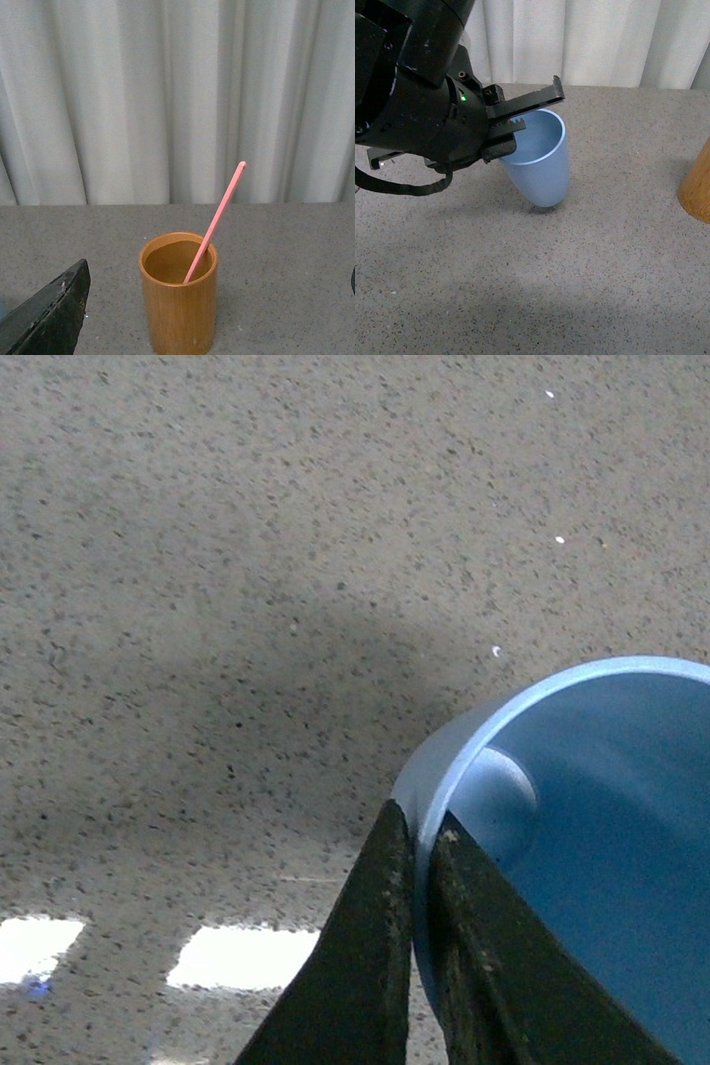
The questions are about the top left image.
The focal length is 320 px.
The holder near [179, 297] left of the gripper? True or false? True.
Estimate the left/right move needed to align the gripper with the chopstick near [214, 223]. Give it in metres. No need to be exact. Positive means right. +0.02
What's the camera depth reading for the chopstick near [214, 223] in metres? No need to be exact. 0.33
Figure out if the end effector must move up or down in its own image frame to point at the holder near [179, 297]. down
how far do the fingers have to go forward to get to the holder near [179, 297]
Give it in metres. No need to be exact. 0.14
